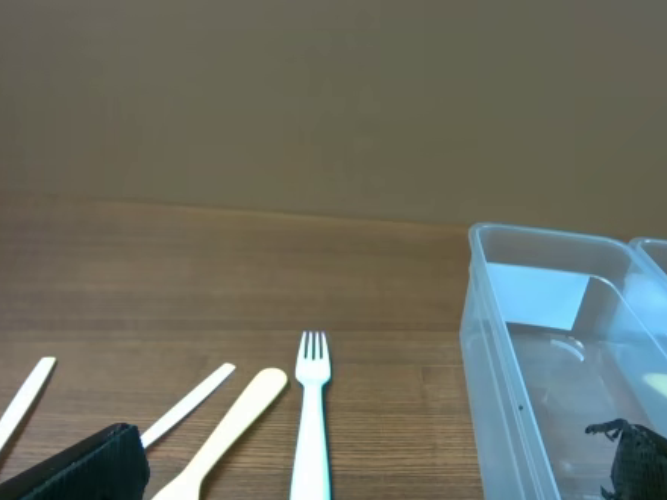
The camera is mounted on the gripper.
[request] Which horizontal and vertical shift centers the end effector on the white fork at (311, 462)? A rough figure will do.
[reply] 42 millimeters to the left; 157 millimeters down
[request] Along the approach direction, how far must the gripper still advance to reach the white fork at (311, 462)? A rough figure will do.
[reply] 142 millimeters
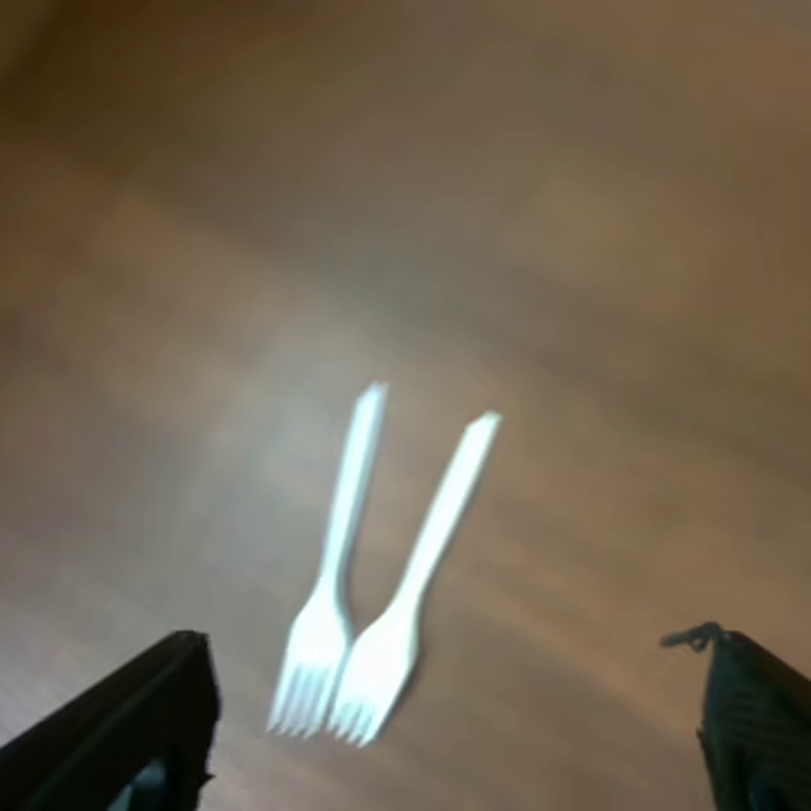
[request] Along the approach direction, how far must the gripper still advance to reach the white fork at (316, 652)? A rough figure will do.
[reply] 195 millimeters
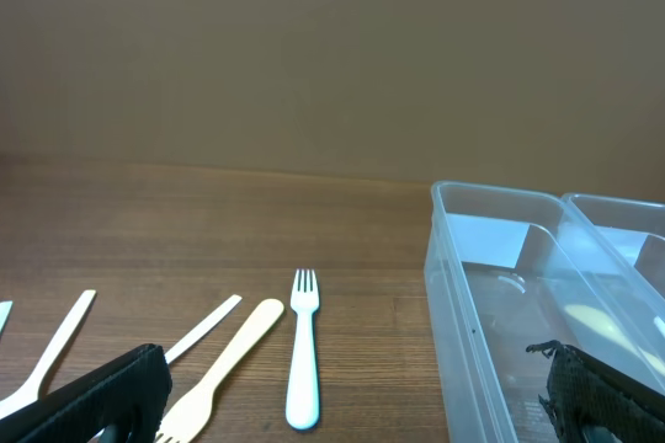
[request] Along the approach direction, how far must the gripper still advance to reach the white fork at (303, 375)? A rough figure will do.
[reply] 142 millimeters
